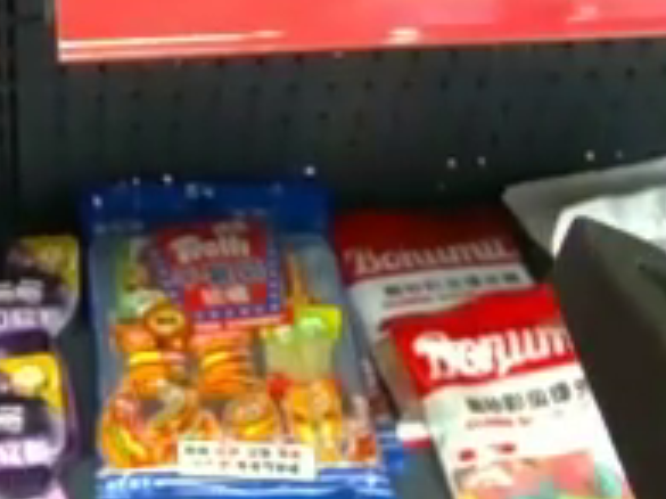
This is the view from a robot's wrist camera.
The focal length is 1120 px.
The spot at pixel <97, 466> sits 61.4 cm from the camera.
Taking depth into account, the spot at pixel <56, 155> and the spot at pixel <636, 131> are 39.8 cm apart.
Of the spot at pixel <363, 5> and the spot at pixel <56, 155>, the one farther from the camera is the spot at pixel <56, 155>.
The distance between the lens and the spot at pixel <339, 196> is 80.1 cm.
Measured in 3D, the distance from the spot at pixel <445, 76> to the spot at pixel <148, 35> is 49.0 cm.
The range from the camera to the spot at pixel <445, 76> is 75.3 cm.
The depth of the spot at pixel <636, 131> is 84.0 cm.
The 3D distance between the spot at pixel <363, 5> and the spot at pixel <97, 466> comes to 39.5 cm.
